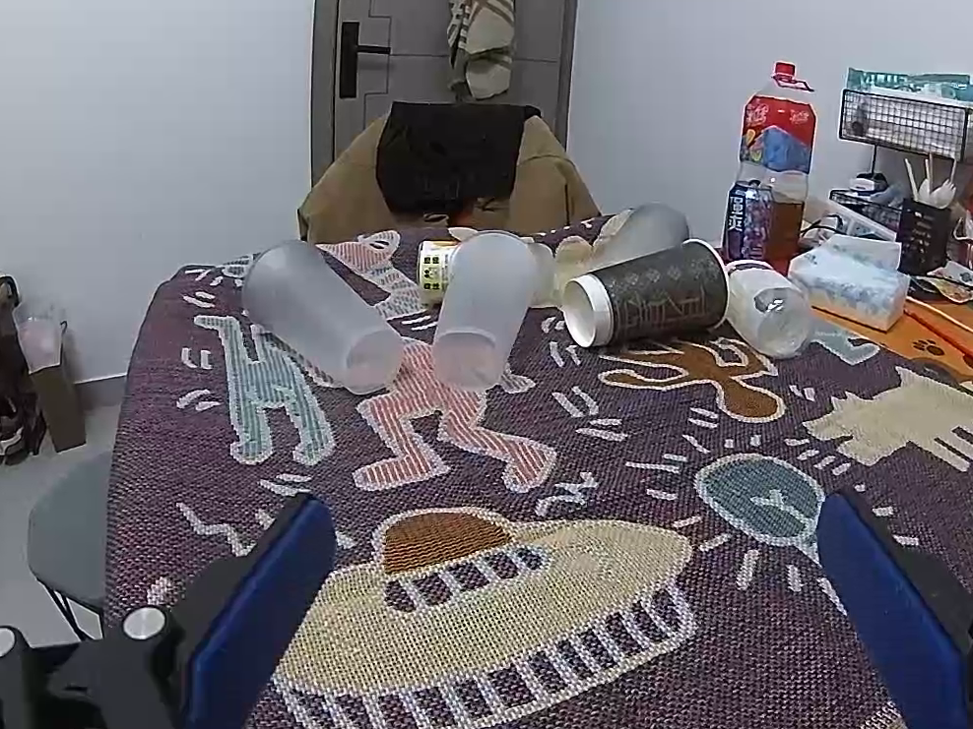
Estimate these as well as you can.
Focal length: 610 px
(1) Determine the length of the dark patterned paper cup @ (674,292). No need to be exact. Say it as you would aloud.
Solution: fifteen centimetres
